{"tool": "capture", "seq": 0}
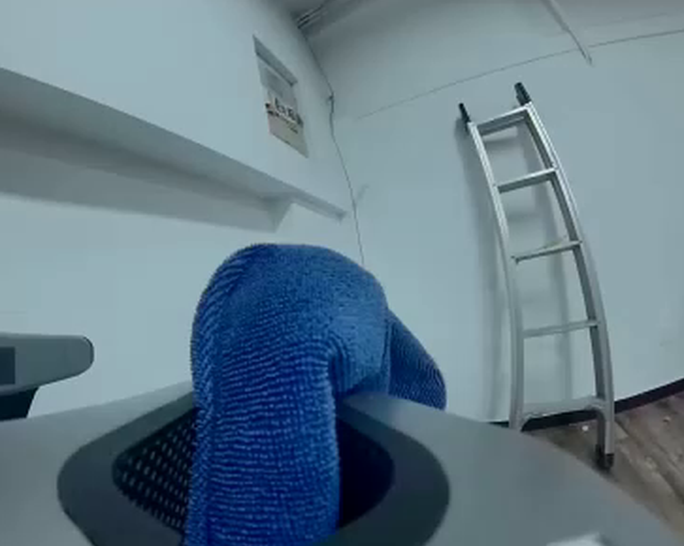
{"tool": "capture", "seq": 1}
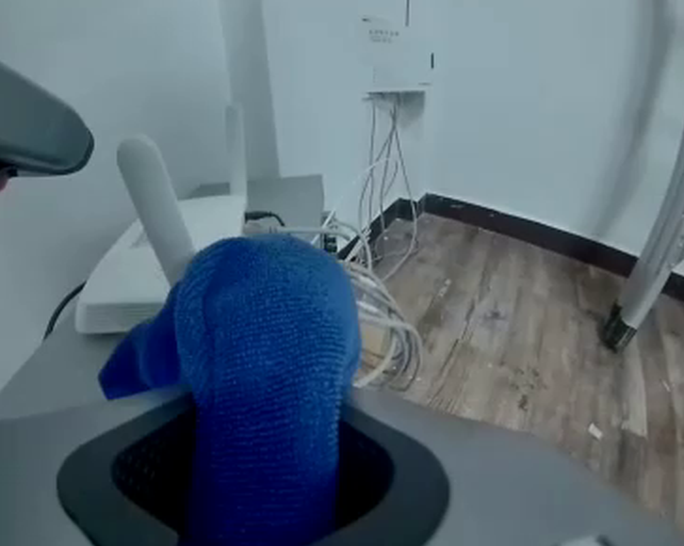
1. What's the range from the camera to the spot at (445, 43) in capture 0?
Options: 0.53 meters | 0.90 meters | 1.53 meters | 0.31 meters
1.53 meters
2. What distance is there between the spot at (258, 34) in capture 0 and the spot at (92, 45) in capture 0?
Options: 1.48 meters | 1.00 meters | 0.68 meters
1.00 meters
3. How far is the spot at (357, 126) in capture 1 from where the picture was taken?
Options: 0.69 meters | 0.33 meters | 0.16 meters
0.69 meters
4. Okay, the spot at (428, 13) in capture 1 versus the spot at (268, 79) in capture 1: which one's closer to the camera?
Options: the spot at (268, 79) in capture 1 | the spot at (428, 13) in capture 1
the spot at (268, 79) in capture 1
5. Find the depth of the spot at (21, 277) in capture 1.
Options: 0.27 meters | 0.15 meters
0.27 meters
